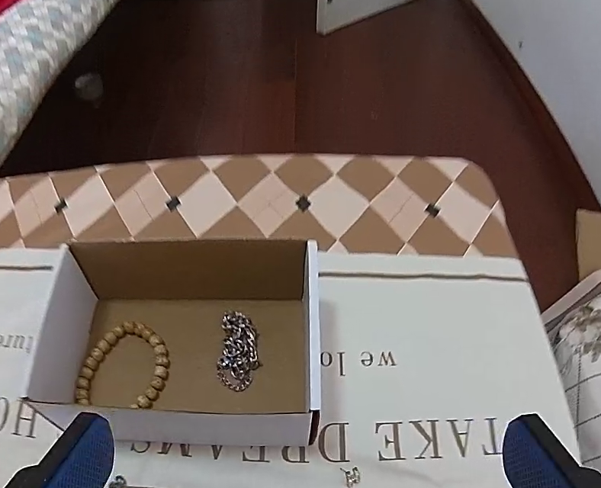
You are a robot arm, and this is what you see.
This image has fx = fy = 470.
The camera sees pixel (x=464, y=270) at a depth of 389 millimeters.
From where the picture was taken, pixel (x=155, y=218) is about 419 millimeters away.
From the lens, pixel (x=278, y=47) is about 1524 millimeters away.
In the real scene, pixel (x=155, y=218) and pixel (x=464, y=270) are separated by 279 millimeters, point to point.
Between pixel (x=434, y=324) and pixel (x=228, y=443), the lens is nearest to pixel (x=228, y=443).
As for pixel (x=355, y=260) and pixel (x=338, y=101), the farther away is pixel (x=338, y=101).
